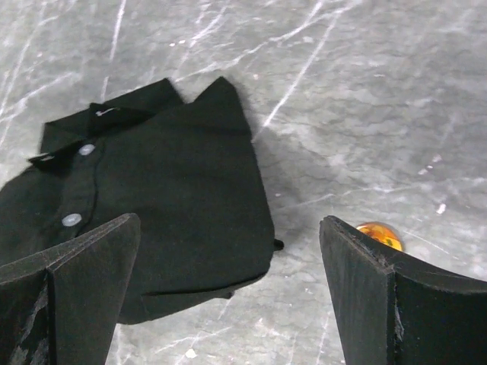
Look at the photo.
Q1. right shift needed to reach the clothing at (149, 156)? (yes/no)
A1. no

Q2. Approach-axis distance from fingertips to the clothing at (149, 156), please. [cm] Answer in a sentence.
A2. Counting only the direction the gripper points, the clothing at (149, 156) is ahead of the jaw tips by 11.7 centimeters.

